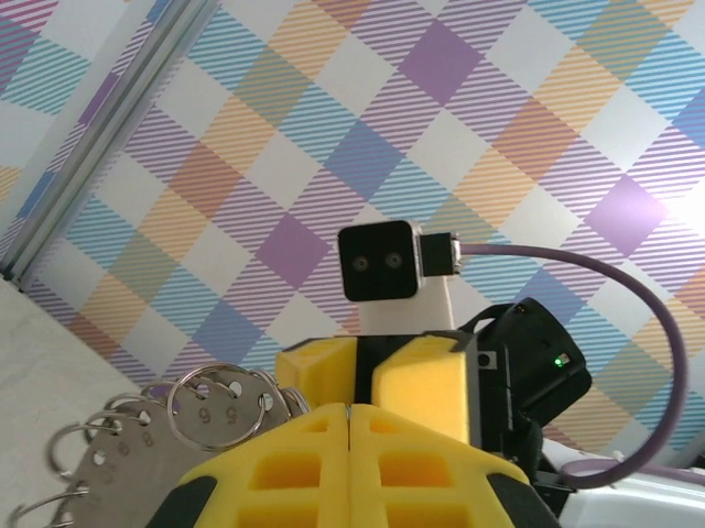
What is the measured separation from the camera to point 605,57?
604 mm

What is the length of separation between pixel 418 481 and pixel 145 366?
0.74 m

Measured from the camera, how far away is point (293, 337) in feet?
2.27

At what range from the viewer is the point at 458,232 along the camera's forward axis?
64.9 cm

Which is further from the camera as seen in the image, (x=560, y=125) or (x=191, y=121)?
(x=191, y=121)

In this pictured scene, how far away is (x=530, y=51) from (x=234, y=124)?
445 millimetres

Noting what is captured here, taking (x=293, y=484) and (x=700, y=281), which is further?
(x=700, y=281)

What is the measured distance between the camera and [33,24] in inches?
18.39

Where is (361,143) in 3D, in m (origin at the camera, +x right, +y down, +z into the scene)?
(0.023, -0.182, 0.646)

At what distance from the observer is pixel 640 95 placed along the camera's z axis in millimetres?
607

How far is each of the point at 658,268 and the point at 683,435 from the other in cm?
26.6

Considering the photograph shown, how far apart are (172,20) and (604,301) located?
0.76 meters

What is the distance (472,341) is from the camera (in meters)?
0.17

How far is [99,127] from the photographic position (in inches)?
25.31

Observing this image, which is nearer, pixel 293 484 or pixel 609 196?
pixel 293 484

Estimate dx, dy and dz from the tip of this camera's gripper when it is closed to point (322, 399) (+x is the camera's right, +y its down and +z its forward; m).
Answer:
(-0.009, 0.013, 0.062)

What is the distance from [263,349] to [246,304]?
0.257ft

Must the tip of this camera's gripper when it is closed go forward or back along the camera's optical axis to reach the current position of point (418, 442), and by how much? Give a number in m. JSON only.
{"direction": "back", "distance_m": 0.020}

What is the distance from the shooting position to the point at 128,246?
696 mm

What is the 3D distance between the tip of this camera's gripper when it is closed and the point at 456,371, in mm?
61

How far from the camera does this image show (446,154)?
2.092 feet

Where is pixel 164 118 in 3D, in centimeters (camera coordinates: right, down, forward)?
(-28.1, -22.8, 66.5)

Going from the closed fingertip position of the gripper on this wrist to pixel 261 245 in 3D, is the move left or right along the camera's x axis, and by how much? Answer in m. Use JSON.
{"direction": "left", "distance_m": 0.133}

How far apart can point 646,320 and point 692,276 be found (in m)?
0.09

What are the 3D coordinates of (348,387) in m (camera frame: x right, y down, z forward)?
(0.001, 0.052, 0.184)
